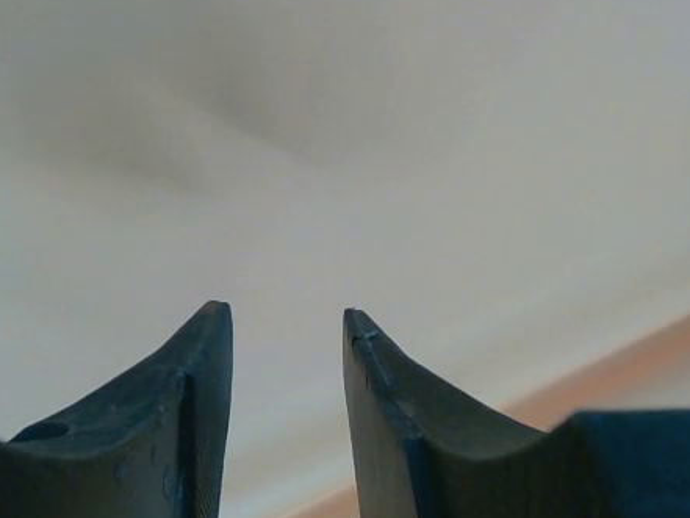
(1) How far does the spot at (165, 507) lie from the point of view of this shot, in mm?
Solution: 80 mm
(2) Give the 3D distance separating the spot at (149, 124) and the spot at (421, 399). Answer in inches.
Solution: 4.5 in
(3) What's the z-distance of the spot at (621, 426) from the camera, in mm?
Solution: 36 mm
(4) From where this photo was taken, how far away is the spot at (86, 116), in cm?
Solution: 15.6 cm
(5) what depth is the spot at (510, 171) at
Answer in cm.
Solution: 22.2 cm
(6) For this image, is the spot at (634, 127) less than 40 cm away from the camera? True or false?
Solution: True
